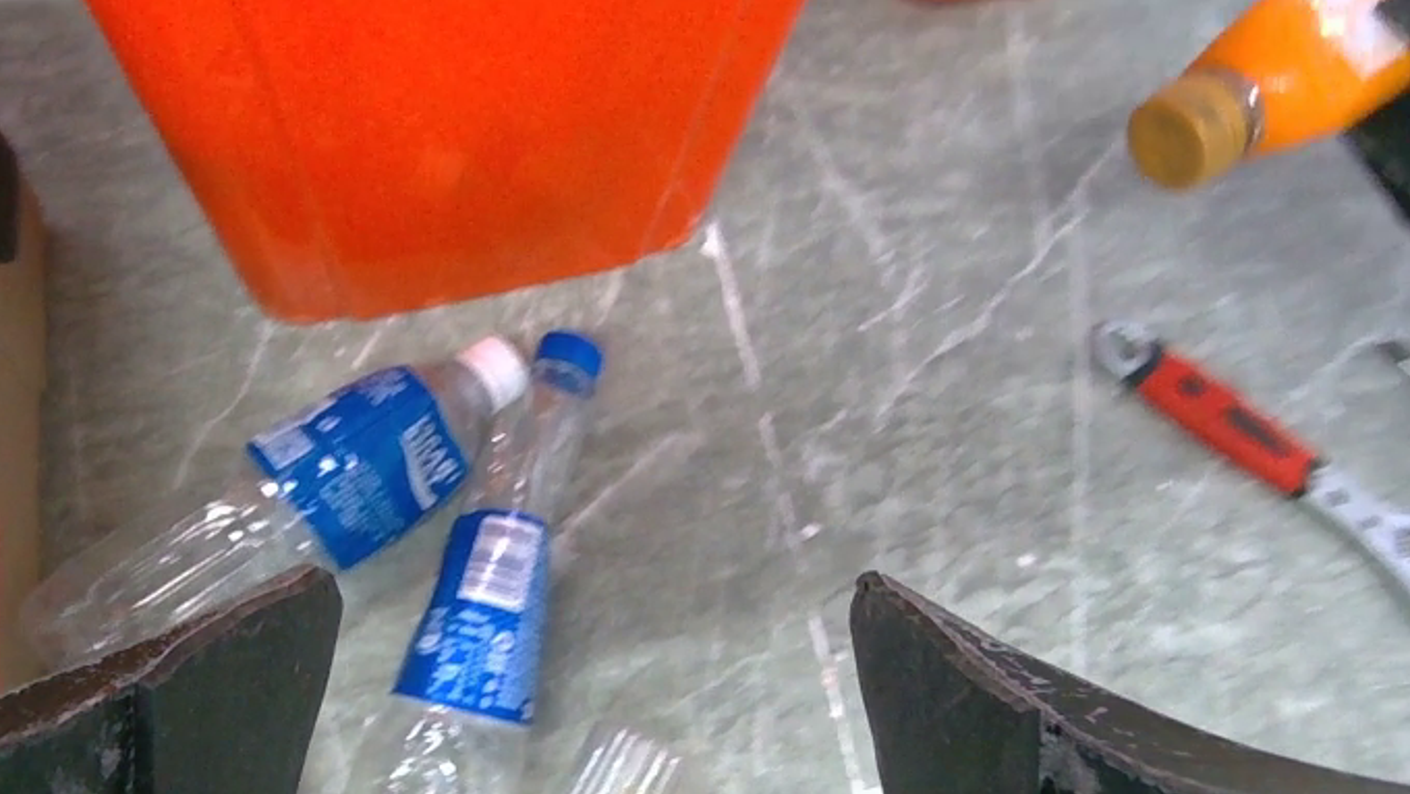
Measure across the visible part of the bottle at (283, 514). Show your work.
Physical size ≈ 21.0 cm
Opposite edges: (43, 655), (526, 373)
Apparent size = √((526 - 43)² + (655 - 373)²) = 559 px
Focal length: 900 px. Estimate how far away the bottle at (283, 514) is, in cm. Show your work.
Depth = focal length × physical size / apparent size = 900 × 21.0 / 559 = 33.8 cm
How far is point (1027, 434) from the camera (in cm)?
46.8
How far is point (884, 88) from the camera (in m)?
0.538
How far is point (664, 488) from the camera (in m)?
0.426
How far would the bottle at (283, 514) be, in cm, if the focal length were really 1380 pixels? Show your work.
Depth = focal length × physical size / apparent size = 1380 × 21.0 / 559 = 51.8 cm
